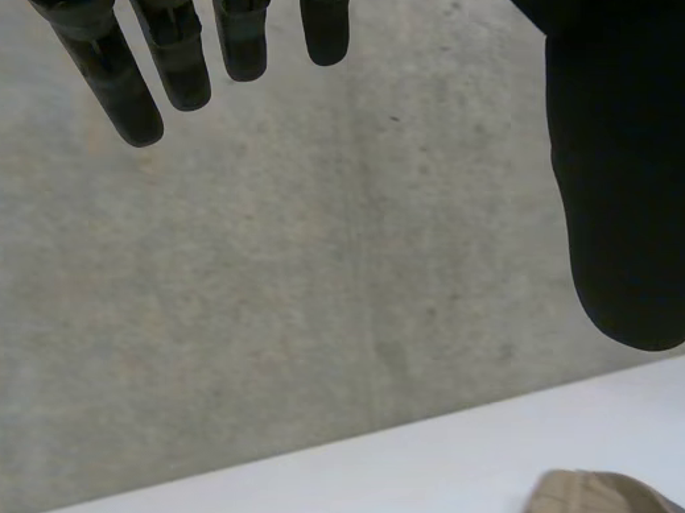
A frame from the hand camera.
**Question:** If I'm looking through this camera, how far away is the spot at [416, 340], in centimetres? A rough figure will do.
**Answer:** Somewhere near 73 centimetres.

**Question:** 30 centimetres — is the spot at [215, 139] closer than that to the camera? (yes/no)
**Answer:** no

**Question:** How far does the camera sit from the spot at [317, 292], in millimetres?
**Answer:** Roughly 693 millimetres.

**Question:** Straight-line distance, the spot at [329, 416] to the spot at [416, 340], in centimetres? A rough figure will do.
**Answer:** About 16 centimetres, straight-line.

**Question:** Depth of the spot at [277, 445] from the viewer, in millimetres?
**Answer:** Around 690 millimetres.

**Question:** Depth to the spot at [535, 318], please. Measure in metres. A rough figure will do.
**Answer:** Somewhere near 0.78 metres.

